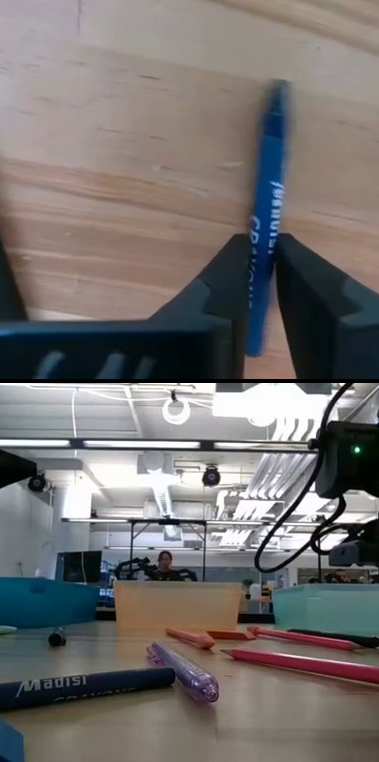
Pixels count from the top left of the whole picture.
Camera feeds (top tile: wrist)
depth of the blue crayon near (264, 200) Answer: ~9.6 cm
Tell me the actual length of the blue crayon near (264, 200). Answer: ~8.7 cm
